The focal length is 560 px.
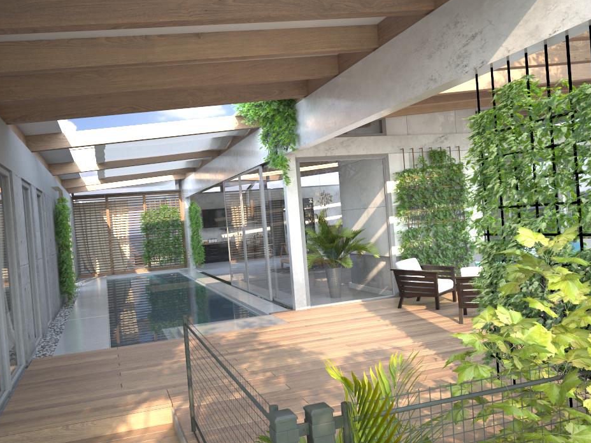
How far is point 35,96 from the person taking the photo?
621 cm

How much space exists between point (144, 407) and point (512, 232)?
3.51 meters

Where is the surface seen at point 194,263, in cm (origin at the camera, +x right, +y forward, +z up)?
(-377, 2105, -156)

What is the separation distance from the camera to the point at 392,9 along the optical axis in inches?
201

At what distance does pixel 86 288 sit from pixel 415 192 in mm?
10869

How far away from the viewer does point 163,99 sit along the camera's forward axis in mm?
7809

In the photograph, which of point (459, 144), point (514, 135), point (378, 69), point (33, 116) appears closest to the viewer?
point (514, 135)

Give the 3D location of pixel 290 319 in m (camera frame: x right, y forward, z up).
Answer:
(-0.08, 8.90, -1.55)

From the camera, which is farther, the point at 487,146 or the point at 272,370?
the point at 272,370

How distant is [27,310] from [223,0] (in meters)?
5.05

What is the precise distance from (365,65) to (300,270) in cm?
424

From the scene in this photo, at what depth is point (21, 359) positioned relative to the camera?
7045 millimetres

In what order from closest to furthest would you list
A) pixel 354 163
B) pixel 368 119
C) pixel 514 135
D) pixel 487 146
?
pixel 514 135 < pixel 487 146 < pixel 368 119 < pixel 354 163

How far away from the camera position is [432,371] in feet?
18.1

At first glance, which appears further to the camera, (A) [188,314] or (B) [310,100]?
(A) [188,314]

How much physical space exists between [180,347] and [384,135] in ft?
17.8

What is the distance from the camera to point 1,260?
20.7ft

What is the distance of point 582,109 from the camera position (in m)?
3.83

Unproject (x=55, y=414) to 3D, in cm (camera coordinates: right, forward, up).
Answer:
(-217, 506, -174)

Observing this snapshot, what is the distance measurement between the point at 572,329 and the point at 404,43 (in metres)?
4.11

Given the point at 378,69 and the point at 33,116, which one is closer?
the point at 378,69

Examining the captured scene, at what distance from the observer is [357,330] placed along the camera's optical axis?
25.2ft

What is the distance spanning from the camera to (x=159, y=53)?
218 inches
